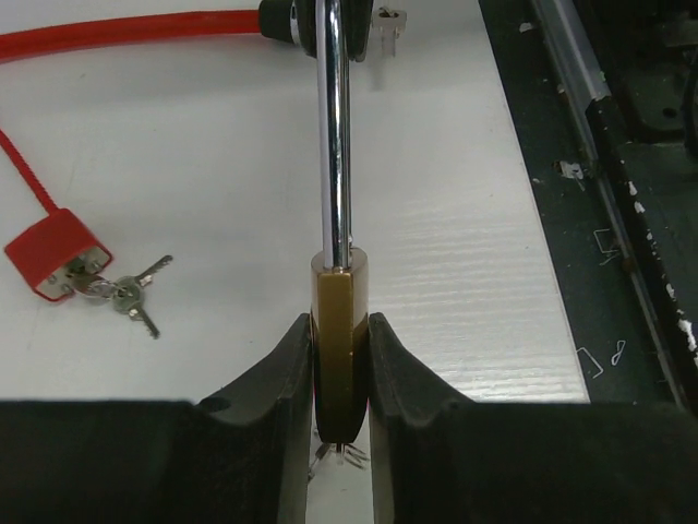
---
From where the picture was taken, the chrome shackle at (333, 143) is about 11.2 cm away.
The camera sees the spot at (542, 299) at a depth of 18.1 cm.
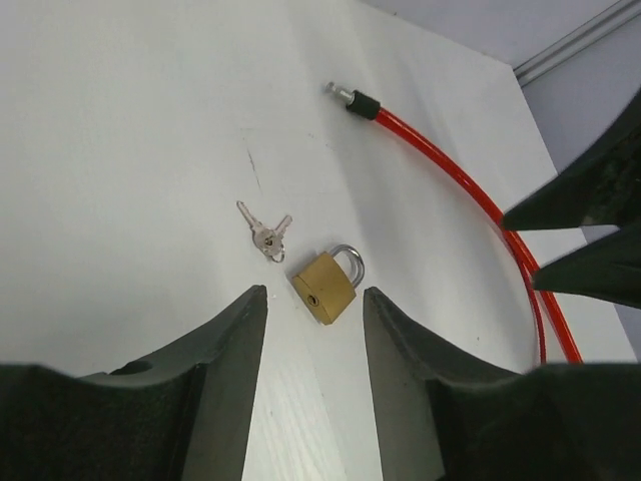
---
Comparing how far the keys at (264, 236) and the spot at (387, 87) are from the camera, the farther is the spot at (387, 87).
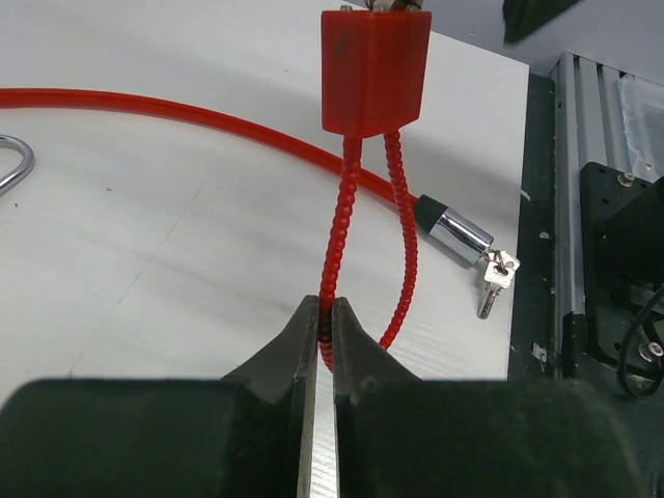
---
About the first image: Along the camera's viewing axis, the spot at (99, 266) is 20.0 cm out.
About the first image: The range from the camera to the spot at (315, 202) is 20.9 cm.
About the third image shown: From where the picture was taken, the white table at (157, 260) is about 25.6 cm away.
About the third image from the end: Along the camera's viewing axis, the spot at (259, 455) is 4.9 cm out.
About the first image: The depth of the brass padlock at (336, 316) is 10.6 cm.
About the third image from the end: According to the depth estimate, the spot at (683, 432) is 3.3 cm from the camera.
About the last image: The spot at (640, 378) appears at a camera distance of 26.3 cm.
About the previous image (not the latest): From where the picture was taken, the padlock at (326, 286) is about 24.1 cm away.
